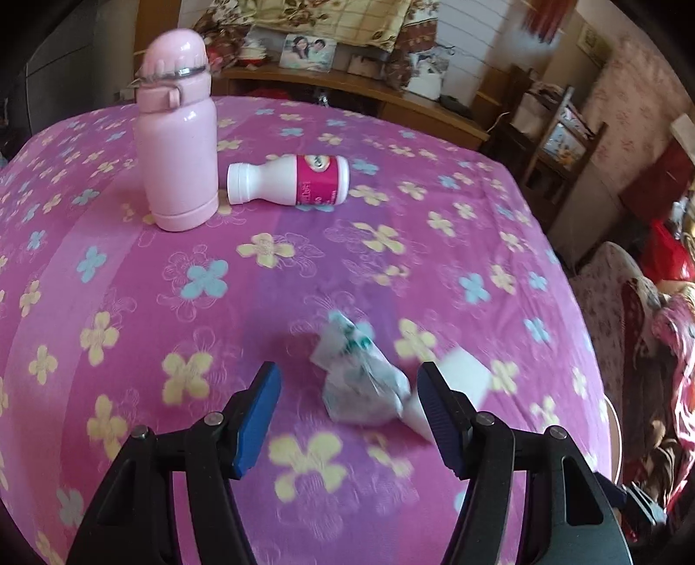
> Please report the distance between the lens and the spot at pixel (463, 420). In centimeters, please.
Roughly 7.3 cm
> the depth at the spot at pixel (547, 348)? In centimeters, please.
Roughly 23.1 cm
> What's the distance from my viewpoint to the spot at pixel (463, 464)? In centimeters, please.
Roughly 6.2 cm
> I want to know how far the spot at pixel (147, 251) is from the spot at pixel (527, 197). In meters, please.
Roughly 1.450 m
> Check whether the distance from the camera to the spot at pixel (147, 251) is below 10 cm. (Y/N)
N
